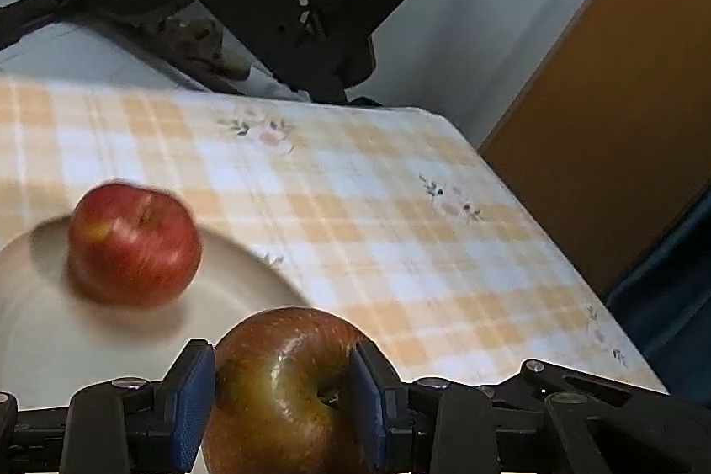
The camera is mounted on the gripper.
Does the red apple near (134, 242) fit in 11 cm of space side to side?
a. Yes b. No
a

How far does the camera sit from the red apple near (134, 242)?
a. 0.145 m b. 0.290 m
b

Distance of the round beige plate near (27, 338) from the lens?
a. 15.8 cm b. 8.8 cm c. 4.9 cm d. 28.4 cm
d

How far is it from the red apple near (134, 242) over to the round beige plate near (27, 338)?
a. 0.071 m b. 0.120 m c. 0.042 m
a

